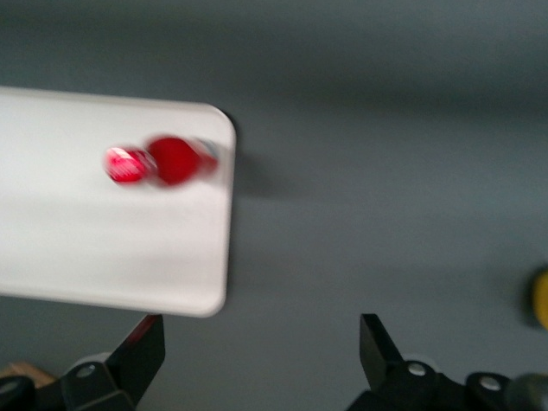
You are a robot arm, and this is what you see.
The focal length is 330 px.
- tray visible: true
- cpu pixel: no cpu in this image
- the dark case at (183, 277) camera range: dark case not found
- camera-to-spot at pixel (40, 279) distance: 45 cm
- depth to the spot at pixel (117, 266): 44 cm
